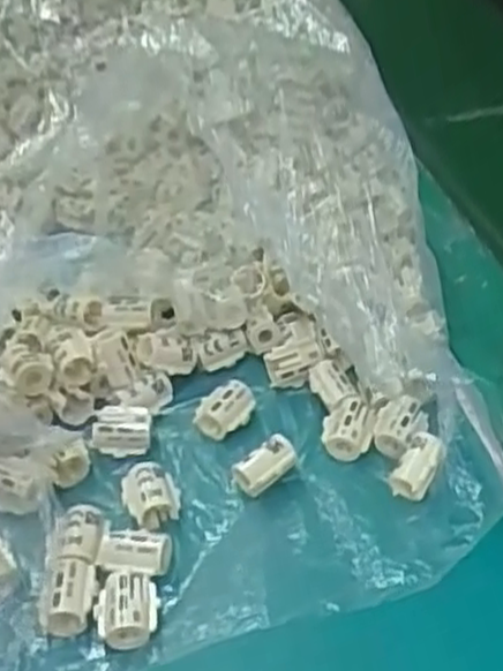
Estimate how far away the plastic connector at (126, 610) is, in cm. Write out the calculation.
Edge pixels: (126, 570), (126, 650)
Real span ≈ 2.6 cm
Span in the image = 650 − 570 = 80 px
Focal length ≈ 920 px
Depth = focal length × real span / span in the image = 920 × 2.6 / 80 = 29.9 cm
